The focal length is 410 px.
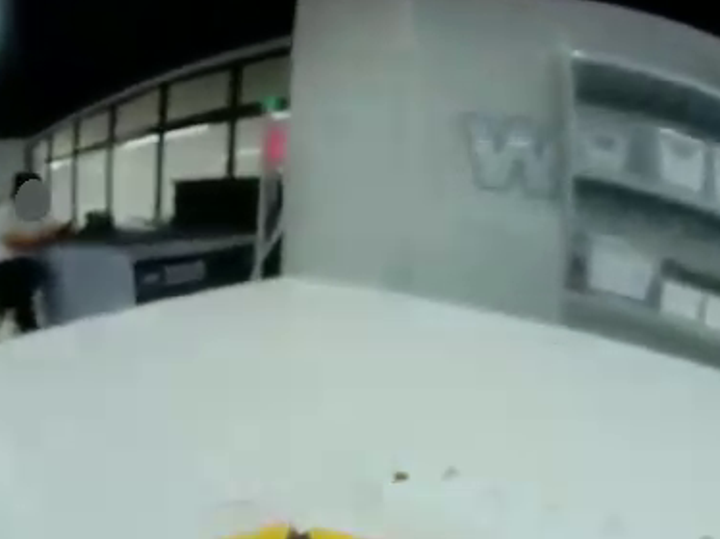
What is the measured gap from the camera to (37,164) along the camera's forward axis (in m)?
4.14

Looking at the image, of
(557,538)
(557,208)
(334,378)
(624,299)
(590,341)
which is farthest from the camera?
(557,208)

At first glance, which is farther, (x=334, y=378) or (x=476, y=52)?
(x=476, y=52)

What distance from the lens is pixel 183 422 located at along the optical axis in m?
0.26

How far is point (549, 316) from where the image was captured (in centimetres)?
223.0

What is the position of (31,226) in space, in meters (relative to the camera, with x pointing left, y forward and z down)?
(1.990, 1.921, -0.374)

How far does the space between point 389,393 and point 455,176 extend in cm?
216.3

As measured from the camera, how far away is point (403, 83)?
2.35 meters

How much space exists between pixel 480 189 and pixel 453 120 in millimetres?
444

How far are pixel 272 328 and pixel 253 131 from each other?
3.12 m

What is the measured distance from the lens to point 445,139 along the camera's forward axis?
7.663 feet

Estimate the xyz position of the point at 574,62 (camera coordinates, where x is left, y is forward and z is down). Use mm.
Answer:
(-1042, 1552, -1008)

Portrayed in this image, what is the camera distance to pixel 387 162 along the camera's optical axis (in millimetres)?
2418

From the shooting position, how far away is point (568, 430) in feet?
1.02

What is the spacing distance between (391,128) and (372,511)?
2.42 meters

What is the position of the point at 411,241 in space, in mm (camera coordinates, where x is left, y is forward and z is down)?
(-307, 2431, -171)

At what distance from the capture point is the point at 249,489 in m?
0.20

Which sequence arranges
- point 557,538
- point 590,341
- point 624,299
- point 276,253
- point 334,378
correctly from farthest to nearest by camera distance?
point 276,253
point 624,299
point 590,341
point 334,378
point 557,538

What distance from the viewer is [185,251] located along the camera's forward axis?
200.4cm

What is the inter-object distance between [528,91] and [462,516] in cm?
252.3

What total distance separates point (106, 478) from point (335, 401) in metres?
0.20

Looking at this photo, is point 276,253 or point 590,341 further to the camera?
point 276,253

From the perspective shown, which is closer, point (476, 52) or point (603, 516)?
point (603, 516)
